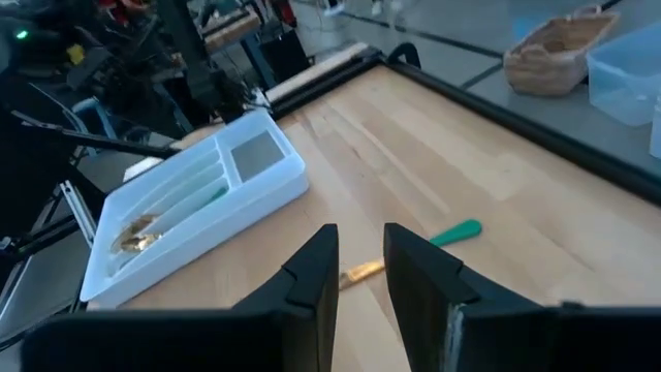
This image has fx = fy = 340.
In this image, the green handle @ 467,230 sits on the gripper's right.
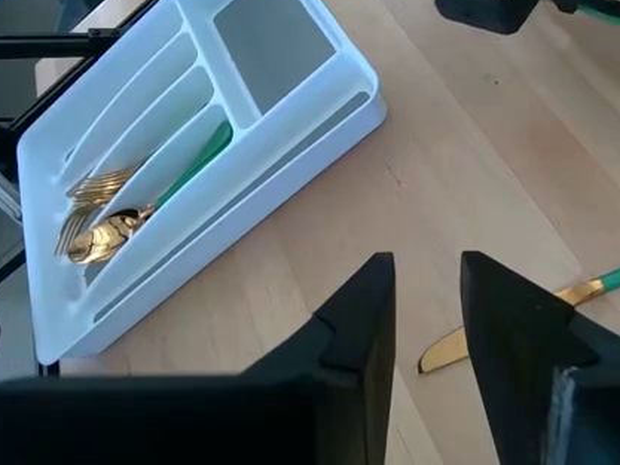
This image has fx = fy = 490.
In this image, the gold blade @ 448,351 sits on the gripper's right.
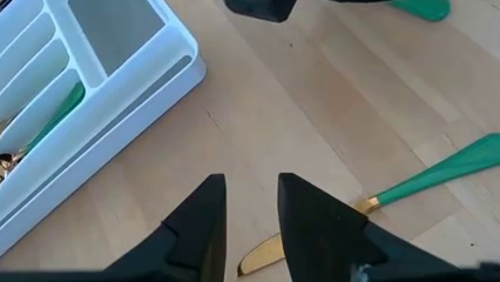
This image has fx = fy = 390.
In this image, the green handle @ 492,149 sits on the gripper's right.
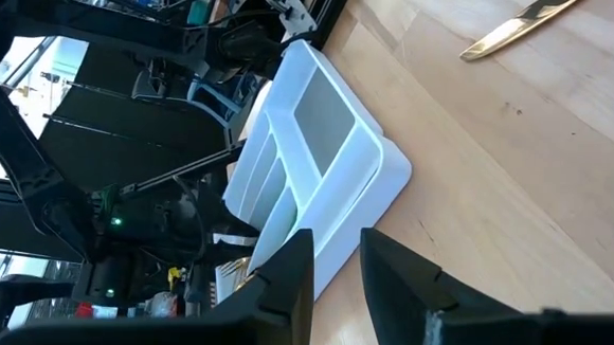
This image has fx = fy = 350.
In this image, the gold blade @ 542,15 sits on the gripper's right.
